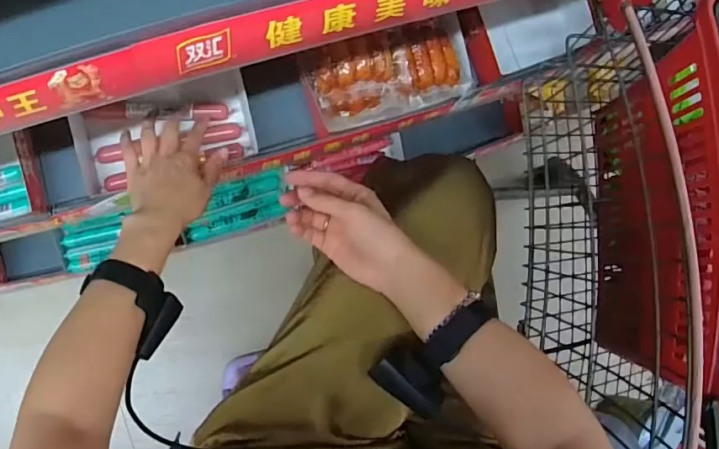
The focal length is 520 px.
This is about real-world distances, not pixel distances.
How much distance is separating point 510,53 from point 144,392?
86.9 centimetres

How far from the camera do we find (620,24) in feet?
1.482

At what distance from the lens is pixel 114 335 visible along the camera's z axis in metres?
0.360

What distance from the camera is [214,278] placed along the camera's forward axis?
0.971 metres

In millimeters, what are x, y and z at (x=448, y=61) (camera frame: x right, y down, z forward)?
(113, -185, 591)

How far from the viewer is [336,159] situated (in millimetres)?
858

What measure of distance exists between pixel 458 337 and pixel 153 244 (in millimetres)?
267

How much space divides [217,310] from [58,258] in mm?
340

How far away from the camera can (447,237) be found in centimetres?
49.4

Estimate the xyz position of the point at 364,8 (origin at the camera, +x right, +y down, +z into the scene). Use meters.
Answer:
(0.008, -0.146, 0.338)

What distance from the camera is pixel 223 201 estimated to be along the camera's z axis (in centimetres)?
80.7

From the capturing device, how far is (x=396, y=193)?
21.18 inches

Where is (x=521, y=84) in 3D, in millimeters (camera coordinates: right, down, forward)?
(242, -185, 707)

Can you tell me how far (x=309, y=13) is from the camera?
322mm

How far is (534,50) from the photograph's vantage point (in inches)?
27.45

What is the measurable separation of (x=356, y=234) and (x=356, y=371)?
12.4 centimetres
